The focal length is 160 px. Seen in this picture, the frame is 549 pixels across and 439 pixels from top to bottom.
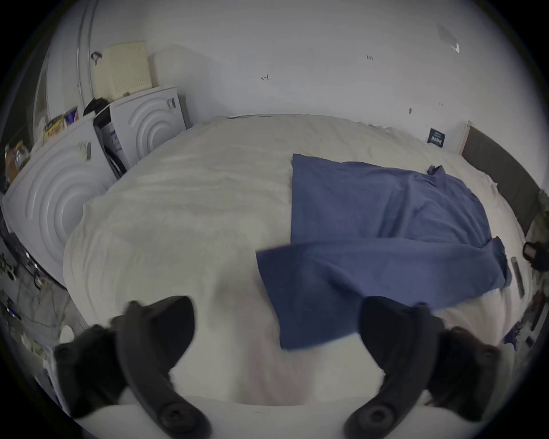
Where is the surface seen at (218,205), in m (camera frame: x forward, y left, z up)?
(0.274, 0.098, 0.025)

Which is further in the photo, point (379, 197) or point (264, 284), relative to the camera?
point (379, 197)

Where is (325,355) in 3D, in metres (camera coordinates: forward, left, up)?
(0.123, -0.052, -0.138)

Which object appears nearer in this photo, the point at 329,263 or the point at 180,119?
the point at 329,263

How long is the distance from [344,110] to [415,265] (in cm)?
102.3

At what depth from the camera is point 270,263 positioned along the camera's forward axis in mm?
196

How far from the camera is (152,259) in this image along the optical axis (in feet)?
0.672

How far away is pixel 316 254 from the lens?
0.639ft

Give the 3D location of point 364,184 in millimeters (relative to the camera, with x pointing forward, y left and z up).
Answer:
(297, -183, 73)

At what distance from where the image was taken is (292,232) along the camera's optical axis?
228 mm

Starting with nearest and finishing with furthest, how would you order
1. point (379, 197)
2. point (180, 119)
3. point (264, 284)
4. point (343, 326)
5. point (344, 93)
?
1. point (343, 326)
2. point (264, 284)
3. point (379, 197)
4. point (344, 93)
5. point (180, 119)

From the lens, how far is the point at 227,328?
147mm

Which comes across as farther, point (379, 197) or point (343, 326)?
point (379, 197)

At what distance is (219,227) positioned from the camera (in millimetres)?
240

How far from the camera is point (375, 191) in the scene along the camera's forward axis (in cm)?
28.1

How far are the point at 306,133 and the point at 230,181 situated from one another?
1.260 ft

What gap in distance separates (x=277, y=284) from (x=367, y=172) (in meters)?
0.316

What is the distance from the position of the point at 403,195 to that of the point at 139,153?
3.578 ft

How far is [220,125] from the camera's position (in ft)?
2.340

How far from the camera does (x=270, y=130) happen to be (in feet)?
1.889

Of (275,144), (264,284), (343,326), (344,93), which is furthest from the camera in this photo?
(344,93)

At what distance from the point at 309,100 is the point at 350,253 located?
1015 mm

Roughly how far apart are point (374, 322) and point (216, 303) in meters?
0.162
